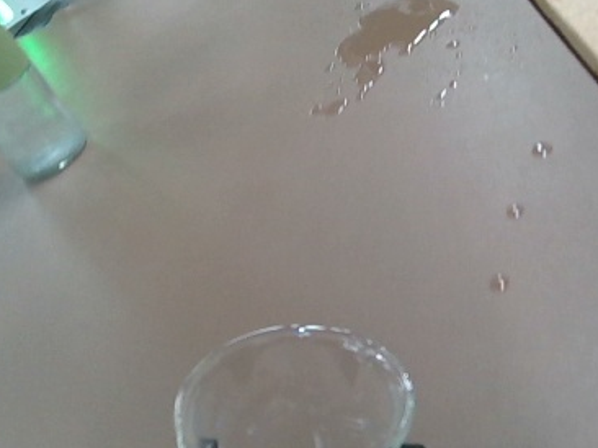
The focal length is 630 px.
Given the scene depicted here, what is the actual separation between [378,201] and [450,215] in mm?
50

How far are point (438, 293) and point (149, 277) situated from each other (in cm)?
19.7

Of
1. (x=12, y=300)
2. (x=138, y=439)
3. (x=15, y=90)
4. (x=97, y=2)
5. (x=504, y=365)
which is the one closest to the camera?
(x=504, y=365)

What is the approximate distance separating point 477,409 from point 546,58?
0.270 m

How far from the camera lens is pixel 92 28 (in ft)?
2.913

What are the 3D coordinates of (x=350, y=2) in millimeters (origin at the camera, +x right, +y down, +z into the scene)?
(51, -214, 617)

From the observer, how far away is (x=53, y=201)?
55.2cm

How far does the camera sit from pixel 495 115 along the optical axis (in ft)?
1.302

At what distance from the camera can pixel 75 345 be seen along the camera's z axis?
1.300 feet

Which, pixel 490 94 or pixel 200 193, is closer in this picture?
pixel 490 94

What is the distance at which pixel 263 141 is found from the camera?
0.489 m

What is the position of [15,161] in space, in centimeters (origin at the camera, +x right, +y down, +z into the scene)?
(-25.2, -5.6, 58.5)

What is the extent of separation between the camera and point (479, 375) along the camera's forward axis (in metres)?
0.267

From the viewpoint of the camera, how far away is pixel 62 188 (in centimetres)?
56.4

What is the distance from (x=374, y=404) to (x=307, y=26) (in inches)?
19.60

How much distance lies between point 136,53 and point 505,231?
1.820 feet

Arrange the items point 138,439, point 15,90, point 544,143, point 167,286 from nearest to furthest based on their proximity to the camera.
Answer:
point 138,439, point 544,143, point 167,286, point 15,90

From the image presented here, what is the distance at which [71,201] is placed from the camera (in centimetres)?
53.9

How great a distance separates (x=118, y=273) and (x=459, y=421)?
26.4 centimetres

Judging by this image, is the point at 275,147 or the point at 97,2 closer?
the point at 275,147

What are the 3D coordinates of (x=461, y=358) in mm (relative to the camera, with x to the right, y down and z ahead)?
(73, 61, 277)

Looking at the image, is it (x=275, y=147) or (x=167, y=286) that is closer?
(x=167, y=286)

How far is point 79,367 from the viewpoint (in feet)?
1.243
